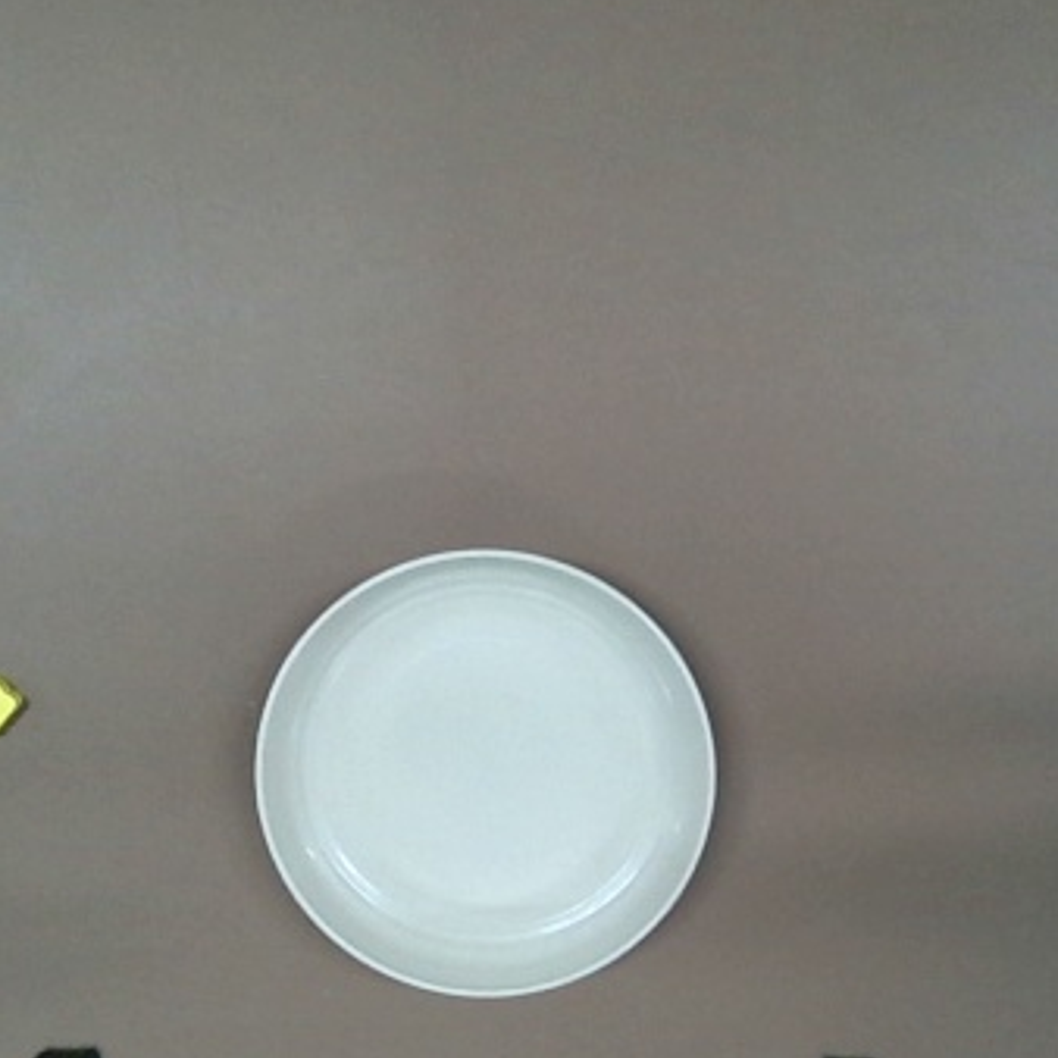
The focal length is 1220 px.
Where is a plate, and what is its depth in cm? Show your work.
Position in the image: (486, 771)
Edges: (258, 774), (715, 774)
Span in pixels = 715 - 258 = 457 px
True span ~ 19.8 cm
Depth = focal length * true span / span in pixels = 1220 * 19.8 / 457 = 52.9 cm
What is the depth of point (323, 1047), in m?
0.57
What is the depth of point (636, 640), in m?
0.52
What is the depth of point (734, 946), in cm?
55.8
